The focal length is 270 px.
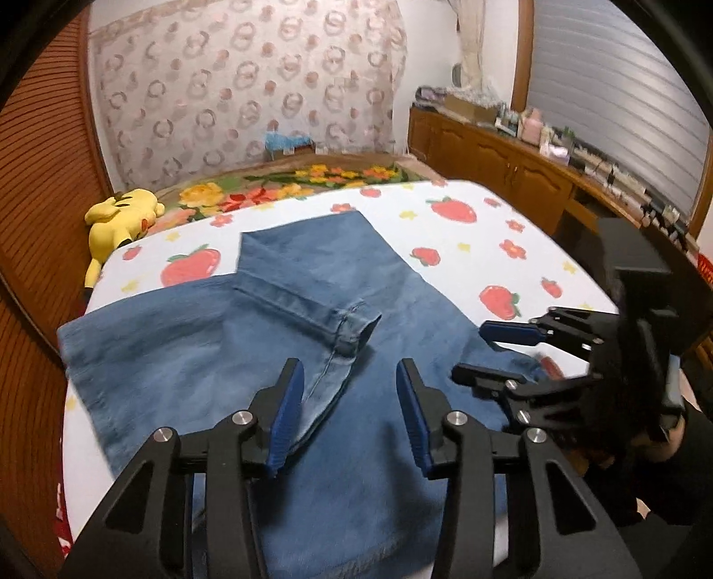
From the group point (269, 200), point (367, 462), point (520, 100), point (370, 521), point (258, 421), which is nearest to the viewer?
point (258, 421)

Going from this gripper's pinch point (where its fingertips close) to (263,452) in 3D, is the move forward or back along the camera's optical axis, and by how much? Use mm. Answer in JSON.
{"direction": "back", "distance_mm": 66}

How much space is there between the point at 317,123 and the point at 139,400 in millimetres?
2291

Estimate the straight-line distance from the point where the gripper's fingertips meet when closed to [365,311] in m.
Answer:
0.047

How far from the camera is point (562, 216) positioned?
1.107m

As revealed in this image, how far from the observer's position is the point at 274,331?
0.168m

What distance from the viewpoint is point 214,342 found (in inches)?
6.41

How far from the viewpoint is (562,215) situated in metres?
1.103

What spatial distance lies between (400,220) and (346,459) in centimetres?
31.8

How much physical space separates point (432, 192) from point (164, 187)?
2.179 meters

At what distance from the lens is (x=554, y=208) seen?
3.726 ft

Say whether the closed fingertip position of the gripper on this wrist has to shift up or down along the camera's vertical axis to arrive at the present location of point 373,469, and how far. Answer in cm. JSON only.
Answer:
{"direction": "down", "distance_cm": 5.1}

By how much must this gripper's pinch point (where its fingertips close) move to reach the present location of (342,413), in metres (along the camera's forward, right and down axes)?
(0.015, -0.004, 0.027)

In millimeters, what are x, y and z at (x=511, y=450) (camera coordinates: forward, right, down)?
(62, 47, 43)

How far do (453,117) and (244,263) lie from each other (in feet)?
7.077

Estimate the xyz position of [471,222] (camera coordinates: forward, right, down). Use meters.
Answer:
(0.383, 0.185, -0.121)

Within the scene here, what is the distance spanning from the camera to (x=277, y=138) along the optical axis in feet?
5.906

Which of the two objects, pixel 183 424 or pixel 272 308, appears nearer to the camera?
pixel 183 424

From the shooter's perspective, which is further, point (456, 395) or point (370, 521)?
point (456, 395)

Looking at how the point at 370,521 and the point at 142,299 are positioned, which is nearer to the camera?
the point at 370,521

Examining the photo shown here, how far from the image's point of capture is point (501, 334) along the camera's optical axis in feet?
0.679

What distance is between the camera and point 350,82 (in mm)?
1700

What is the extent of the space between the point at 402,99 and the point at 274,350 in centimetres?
255.2

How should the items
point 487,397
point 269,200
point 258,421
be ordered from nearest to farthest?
point 258,421, point 487,397, point 269,200

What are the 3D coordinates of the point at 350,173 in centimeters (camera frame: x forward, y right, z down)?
(125.3, 0.3, -62.4)

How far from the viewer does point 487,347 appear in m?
0.208

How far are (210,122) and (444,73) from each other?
206.4 centimetres
